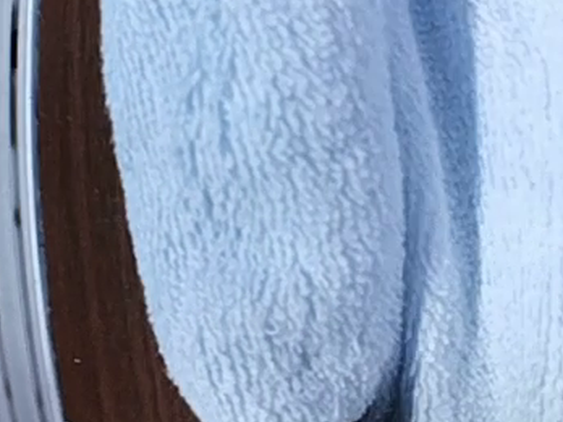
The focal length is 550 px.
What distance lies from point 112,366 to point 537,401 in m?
0.125

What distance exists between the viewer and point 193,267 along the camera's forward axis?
7.6cm

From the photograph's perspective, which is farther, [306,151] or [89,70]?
[89,70]

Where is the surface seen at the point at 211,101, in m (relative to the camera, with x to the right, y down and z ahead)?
(-0.009, -0.014, 0.070)

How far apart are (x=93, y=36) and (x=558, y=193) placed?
0.415 feet

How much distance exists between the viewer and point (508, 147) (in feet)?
0.252

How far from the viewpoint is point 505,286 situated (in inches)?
3.10

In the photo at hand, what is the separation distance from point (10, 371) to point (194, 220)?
0.180 metres

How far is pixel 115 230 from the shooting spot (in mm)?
147

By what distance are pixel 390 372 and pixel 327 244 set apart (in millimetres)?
27

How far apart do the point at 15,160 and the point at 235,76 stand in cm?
14.1

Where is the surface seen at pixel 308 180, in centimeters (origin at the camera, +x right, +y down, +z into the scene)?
(0.3, -0.4, 6.9)

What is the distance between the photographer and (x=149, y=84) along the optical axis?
0.073m

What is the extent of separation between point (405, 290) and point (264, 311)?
2.2 centimetres

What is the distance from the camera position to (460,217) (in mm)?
81

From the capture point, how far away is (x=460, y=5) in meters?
0.078

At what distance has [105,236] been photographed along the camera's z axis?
0.495 ft

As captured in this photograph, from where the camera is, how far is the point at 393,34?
0.255ft

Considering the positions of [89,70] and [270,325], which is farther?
[89,70]

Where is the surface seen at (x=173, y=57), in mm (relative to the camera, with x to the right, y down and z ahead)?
(-14, -20, 70)
